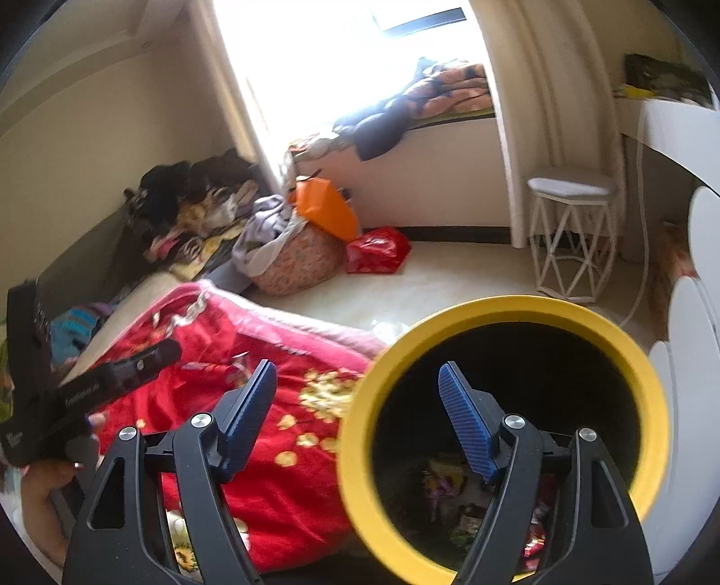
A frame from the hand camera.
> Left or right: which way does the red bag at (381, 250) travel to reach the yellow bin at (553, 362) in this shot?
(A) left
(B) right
B
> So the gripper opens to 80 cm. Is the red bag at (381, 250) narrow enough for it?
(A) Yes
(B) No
A
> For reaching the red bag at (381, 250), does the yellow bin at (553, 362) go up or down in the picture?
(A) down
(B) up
B
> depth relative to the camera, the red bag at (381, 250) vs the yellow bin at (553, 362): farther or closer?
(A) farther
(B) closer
A
